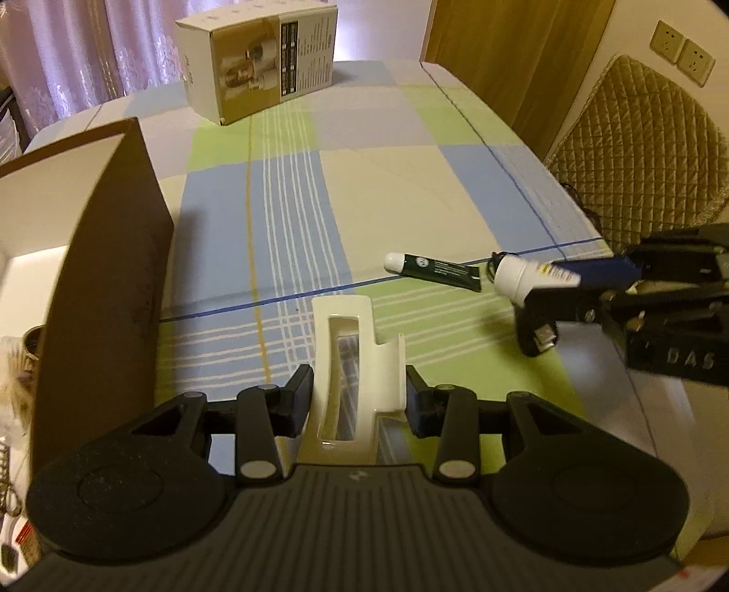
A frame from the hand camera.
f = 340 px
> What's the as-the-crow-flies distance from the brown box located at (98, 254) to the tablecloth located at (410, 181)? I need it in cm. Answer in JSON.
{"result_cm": 28.8}
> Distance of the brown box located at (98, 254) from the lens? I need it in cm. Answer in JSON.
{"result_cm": 14.2}
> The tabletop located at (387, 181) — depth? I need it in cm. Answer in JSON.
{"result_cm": 33.2}
